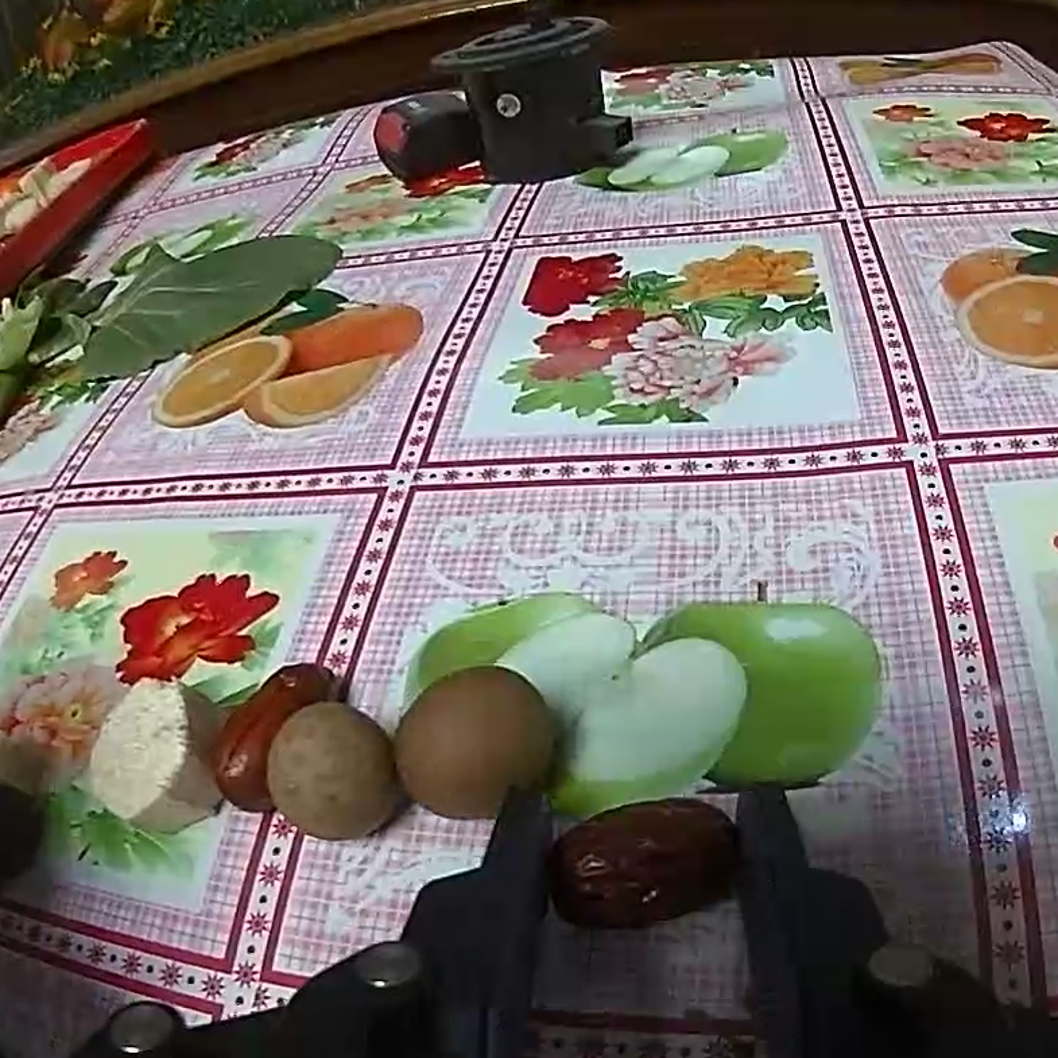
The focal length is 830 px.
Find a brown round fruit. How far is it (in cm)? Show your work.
Position in the image: (479, 733)
Endpoints: (406, 788), (541, 698)
Size in the image = sqrt((541 - 406)^2 + (788 - 698)^2) = 162 px
Physical size ≈ 2.5 cm
Depth = focal length * physical size / size in the image = 830 * 2.5 / 162 = 12.8 cm
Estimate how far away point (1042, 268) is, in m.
0.210
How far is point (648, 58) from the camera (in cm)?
88.2
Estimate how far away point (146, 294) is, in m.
0.274
